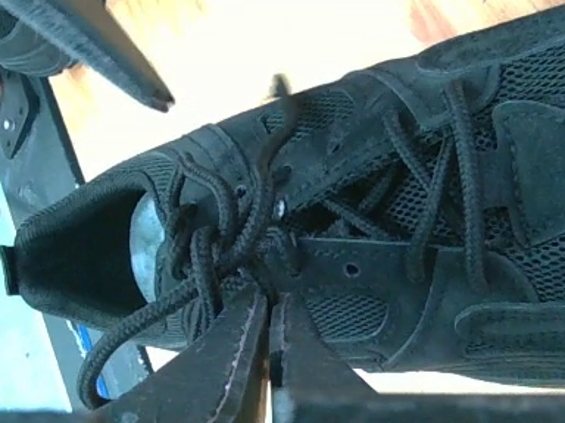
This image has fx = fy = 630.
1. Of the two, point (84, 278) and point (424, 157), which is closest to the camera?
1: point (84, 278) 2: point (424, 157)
2: point (424, 157)
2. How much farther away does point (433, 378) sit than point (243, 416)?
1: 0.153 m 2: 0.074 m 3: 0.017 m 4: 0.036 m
1: 0.153 m
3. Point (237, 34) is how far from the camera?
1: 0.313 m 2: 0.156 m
1: 0.313 m
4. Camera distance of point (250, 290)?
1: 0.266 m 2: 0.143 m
2: 0.143 m
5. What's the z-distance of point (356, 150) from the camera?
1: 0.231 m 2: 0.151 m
2: 0.151 m
